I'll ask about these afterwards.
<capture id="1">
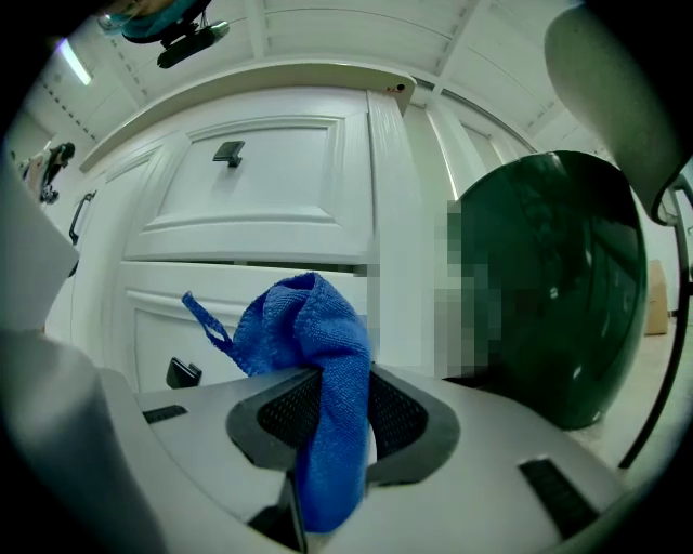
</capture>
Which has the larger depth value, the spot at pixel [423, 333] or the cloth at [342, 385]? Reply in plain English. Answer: Checking the spot at pixel [423, 333] against the cloth at [342, 385], the farther from the camera turns out to be the spot at pixel [423, 333].
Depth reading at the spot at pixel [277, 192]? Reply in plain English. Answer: The distance from the camera to the spot at pixel [277, 192] is 13.3 centimetres.
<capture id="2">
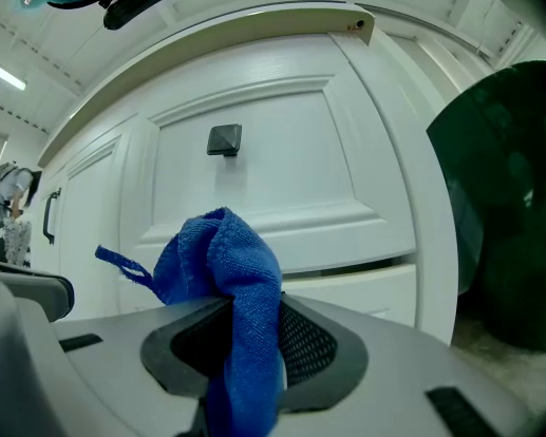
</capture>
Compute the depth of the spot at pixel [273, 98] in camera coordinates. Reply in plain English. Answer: Seen from the camera, the spot at pixel [273, 98] lies at a depth of 14.1 centimetres.
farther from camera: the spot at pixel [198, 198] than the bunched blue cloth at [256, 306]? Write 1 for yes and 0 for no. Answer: 1
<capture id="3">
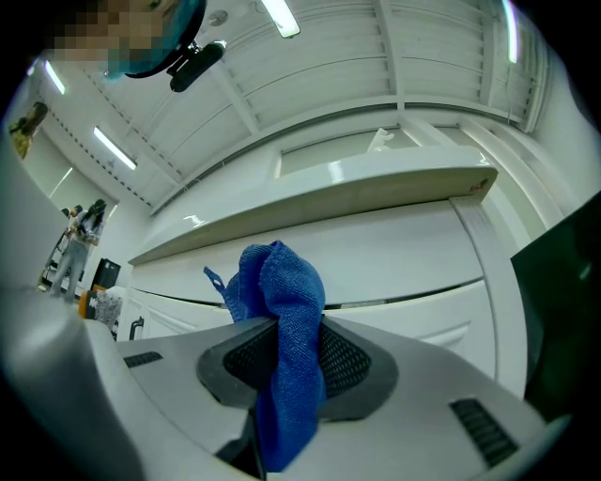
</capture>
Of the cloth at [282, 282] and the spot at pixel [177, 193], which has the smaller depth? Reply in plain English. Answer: Depth-wise, of the cloth at [282, 282] and the spot at pixel [177, 193], the nearer is the cloth at [282, 282].
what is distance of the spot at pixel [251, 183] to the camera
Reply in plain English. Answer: The distance from the camera to the spot at pixel [251, 183] is 127.4 centimetres.
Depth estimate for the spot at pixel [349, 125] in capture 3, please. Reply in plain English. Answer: The distance from the camera to the spot at pixel [349, 125] in capture 3 is 139.1 centimetres.
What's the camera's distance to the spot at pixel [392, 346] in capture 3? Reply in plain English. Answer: The depth of the spot at pixel [392, 346] in capture 3 is 4.2 centimetres.
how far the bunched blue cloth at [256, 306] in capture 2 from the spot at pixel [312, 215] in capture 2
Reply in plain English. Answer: Measured point to point, the bunched blue cloth at [256, 306] in capture 2 and the spot at pixel [312, 215] in capture 2 are 7.6 centimetres apart.
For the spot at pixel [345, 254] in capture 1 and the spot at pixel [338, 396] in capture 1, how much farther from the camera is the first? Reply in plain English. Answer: The additional distance from the camera to the spot at pixel [345, 254] in capture 1, beyond the spot at pixel [338, 396] in capture 1, is 6.0 centimetres.
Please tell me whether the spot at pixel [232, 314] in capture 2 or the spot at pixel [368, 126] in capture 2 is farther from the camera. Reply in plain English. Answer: Measured from the camera, the farther of the spot at pixel [232, 314] in capture 2 and the spot at pixel [368, 126] in capture 2 is the spot at pixel [368, 126] in capture 2.
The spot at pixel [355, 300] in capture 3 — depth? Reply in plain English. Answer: The estimated depth of the spot at pixel [355, 300] in capture 3 from the camera is 10.9 centimetres.
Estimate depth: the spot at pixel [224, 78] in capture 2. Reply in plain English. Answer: The spot at pixel [224, 78] in capture 2 has a depth from the camera of 14.7 centimetres.
